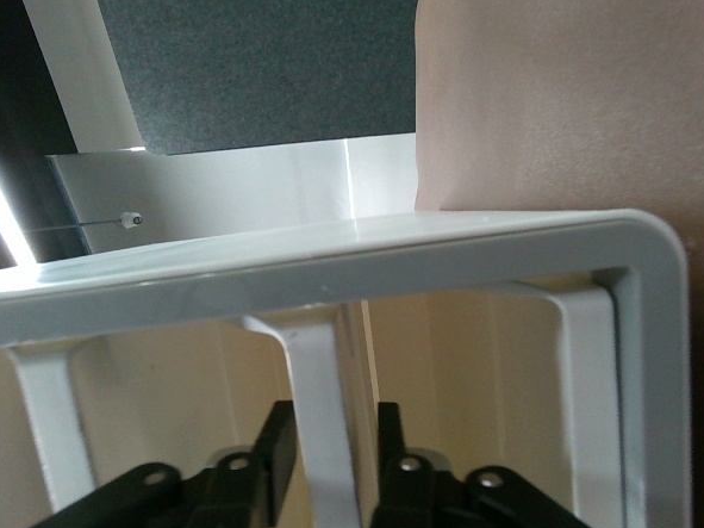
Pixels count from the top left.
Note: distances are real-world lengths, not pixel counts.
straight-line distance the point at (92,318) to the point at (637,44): 156 millimeters
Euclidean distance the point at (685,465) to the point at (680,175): 71 millimeters
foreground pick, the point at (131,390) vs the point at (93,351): the point at (93,351)
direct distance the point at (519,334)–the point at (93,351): 125 millimeters
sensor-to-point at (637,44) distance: 124 millimeters
